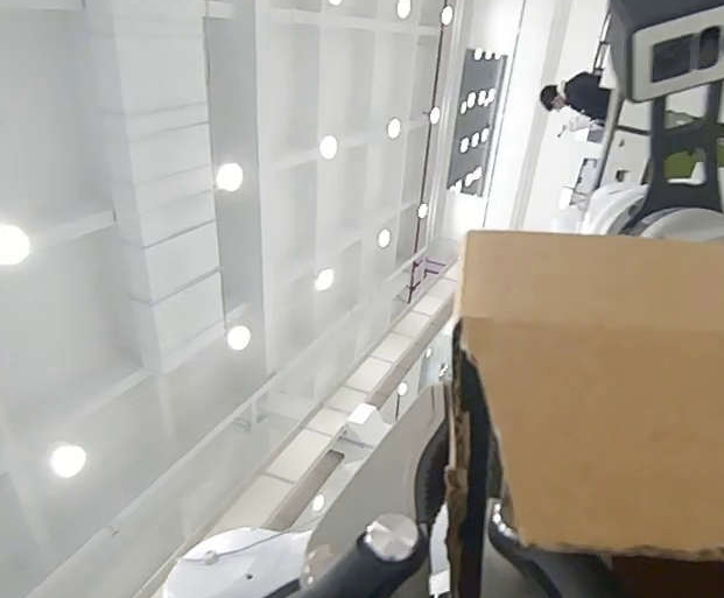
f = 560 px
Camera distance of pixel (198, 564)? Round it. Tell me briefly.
2 ft, roughly.
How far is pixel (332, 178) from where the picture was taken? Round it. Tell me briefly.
Somewhere near 19 ft.
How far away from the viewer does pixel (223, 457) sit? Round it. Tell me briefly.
18 ft or so.
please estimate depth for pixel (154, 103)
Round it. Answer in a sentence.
The camera is 15 ft from pixel (154, 103).
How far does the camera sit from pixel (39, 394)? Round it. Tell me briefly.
Somewhere near 14 ft.
